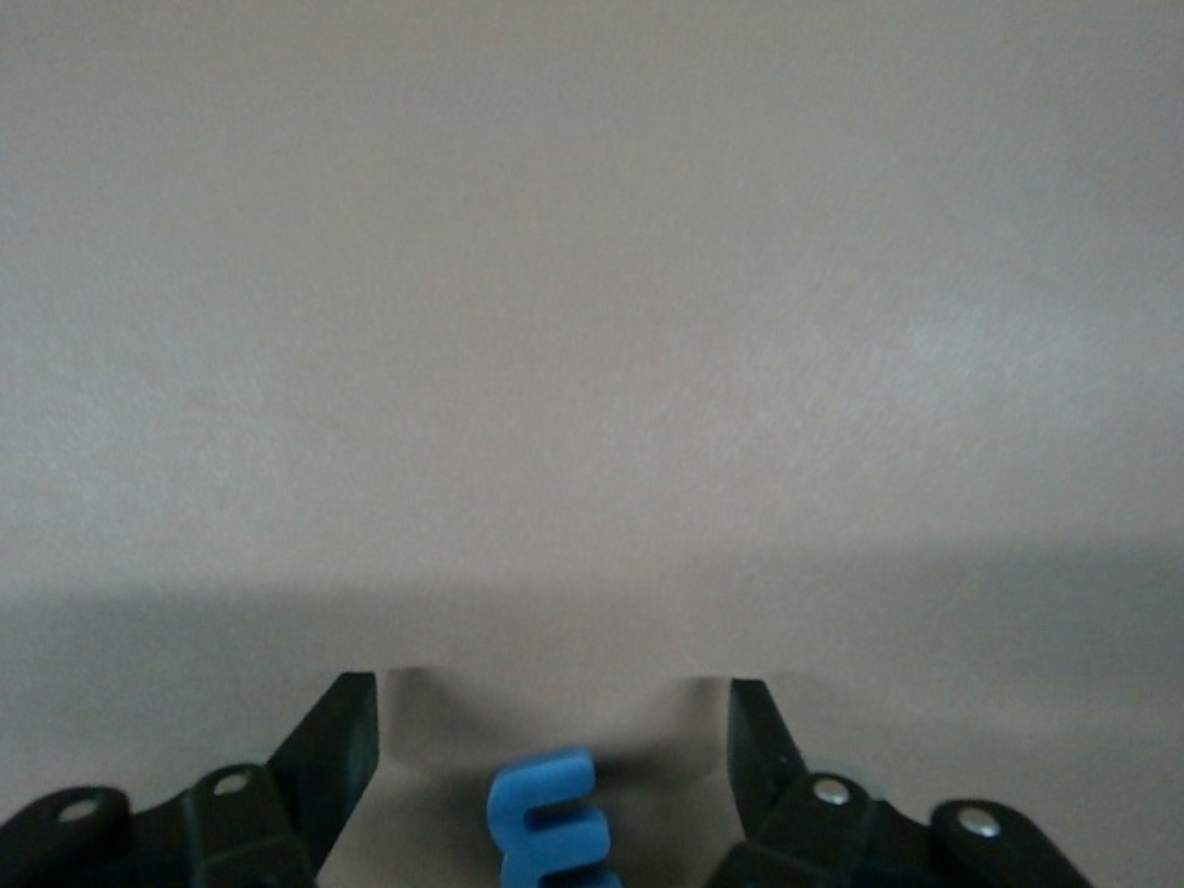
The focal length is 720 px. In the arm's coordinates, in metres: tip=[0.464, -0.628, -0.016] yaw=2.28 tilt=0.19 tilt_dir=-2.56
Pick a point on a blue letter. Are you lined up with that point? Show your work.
Blue letter: at (550, 820)
Spot straight below the gripper: (552, 723)
Offset right in the picture ≈ 0.000 m
Offset up in the picture ≈ -0.014 m
Picture right, in the arm's axes = (cos(yaw), sin(yaw)) = (cos(2.28), sin(2.28)) = (-0.651, 0.759)
Picture up, in the arm's axes = (-sin(yaw), cos(yaw)) = (-0.759, -0.651)
Move = offset right · picture right + offset up · picture up = 0.000 · (-0.651, 0.759) + (-0.014) · (-0.759, -0.651) = (0.011, 0.009) m
Target = tip + move = (0.464, -0.628) + (0.011, 0.009) = (0.475, -0.619) m
Distance to move = √(0.011² + 0.009²) = 0.014 m
Lined up (within 0.02 m)? 0.014 < 0.02, so yes
